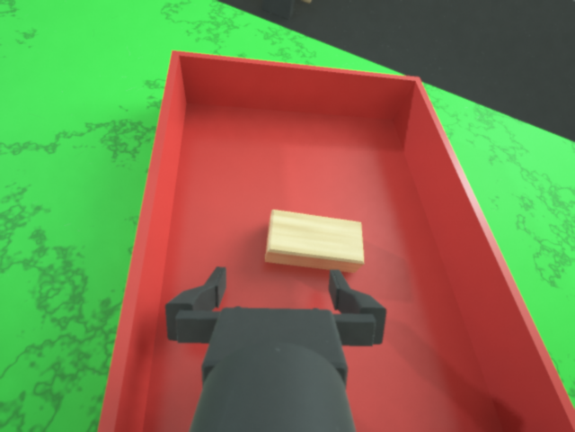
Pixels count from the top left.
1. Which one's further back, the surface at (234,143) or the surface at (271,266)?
surface at (234,143)
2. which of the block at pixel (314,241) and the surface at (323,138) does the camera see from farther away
surface at (323,138)
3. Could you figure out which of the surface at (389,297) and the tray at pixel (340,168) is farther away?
tray at pixel (340,168)
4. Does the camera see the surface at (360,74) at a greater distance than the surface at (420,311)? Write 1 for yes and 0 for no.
1
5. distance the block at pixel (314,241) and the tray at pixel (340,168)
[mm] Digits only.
89
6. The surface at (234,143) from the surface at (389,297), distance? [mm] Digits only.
170
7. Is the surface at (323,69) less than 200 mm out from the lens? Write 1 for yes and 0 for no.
0
